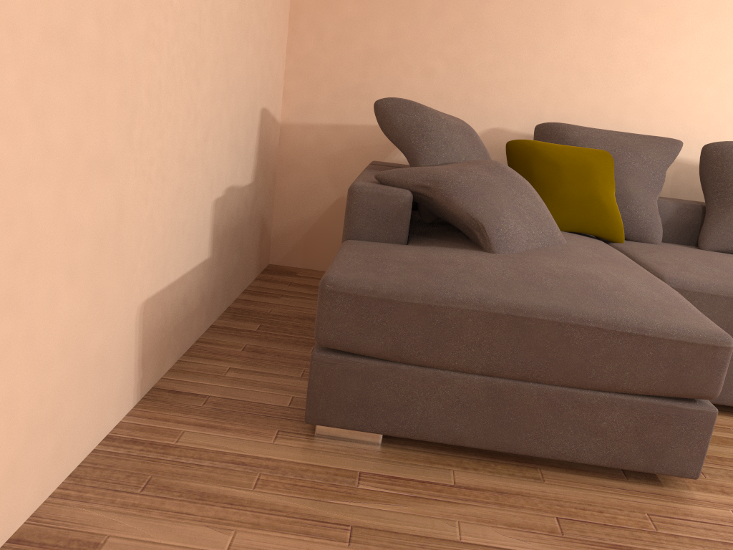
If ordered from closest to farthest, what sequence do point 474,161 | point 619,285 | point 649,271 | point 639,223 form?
point 619,285 → point 649,271 → point 474,161 → point 639,223

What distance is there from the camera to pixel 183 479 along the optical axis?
177 cm

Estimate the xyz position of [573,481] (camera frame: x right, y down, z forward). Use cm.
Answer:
(65, 65, 200)

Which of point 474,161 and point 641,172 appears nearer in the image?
point 474,161

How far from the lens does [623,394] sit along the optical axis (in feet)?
6.41

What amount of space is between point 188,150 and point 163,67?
38cm

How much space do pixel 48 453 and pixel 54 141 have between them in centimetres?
78

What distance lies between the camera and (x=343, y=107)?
3823 millimetres

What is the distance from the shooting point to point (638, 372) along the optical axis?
1.92 m

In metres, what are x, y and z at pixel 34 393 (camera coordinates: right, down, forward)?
(-0.79, 0.28, 1.50)

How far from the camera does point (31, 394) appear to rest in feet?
4.89

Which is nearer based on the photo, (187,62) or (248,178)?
(187,62)

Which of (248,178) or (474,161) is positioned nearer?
(474,161)

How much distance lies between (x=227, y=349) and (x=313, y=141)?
167cm

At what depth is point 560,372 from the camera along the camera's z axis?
76.2 inches

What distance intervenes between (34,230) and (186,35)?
3.42 feet

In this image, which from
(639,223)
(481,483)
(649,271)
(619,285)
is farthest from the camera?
(639,223)

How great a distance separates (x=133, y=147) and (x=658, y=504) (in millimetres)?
1907

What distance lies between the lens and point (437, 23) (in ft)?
12.0

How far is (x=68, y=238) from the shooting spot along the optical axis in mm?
1563

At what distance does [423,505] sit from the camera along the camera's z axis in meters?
1.79

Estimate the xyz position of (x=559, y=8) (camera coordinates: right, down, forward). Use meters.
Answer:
(1.09, -1.51, 3.60)

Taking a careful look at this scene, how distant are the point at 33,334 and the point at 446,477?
1218 mm
